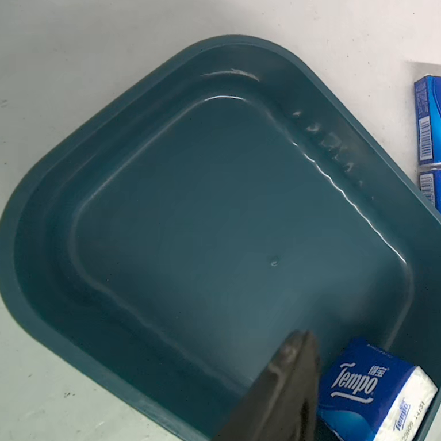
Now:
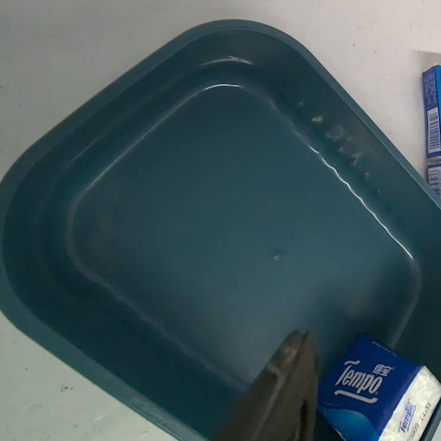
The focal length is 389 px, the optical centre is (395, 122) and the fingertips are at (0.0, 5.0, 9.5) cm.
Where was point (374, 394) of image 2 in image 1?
[369, 394]
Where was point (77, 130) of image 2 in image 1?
[85, 143]
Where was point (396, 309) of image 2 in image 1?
[390, 313]
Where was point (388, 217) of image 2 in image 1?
[382, 223]
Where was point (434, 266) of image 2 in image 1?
[427, 271]
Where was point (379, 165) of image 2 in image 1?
[373, 173]
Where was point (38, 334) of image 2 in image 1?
[49, 341]
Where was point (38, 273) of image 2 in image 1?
[45, 282]
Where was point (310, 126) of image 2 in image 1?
[305, 136]
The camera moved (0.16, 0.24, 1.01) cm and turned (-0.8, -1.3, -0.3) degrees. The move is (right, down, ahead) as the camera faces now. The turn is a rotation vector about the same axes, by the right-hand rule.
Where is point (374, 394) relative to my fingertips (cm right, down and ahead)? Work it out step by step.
In image 1: (369, 394)
Lens distortion: small
Without the rotation = (369, 394) rotated by (0.8, 1.3, 0.3) degrees = (377, 386)
Shift in y = 386 − 394 = -8 px, too small to triangulate
Estimated depth ≈ 21.7 cm
Right of the camera ≈ -1.2 cm
Down from the camera ≈ 14.2 cm
From the fingertips = (right, down, depth) − fingertips = (-1.2, 14.2, 21.7) − (0.0, 5.0, 9.5) = (-1.2, 9.2, 12.2) cm
Between the fingers? no
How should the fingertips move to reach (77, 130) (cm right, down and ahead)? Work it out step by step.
In image 1: (85, 143)
Lens distortion: small
Without the rotation = (85, 143) rotated by (0.8, 1.3, 0.3) degrees = (99, 136)
Shift in x = 99 − 77 = 22 px
Pixels from centre = 99 − 395 = -296 px
Depth = (focal length × move right − pixels from centre × move ahead) ÷ shift = (389 × 0.16 − (-296) × 1.01) ÷ 22 = (62.24 − (-298.96)) ÷ 22 = 361.2 ÷ 22 = 16.4 cm
Right of the camera = (x − centre x) × depth ÷ focal length = (77 − 395) × 16.4 ÷ 389 = -13.4 cm
Down from the camera = (y − centre y) × depth ÷ focal length = (130 − 122) × 16.4 ÷ 389 = 0.3 cm
From the fingertips = (right, down, depth) − fingertips = (-13.4, 0.3, 16.4) − (0.0, 5.0, 9.5) = (-13.4, -4.7, 6.9) cm
Between the fingers? no
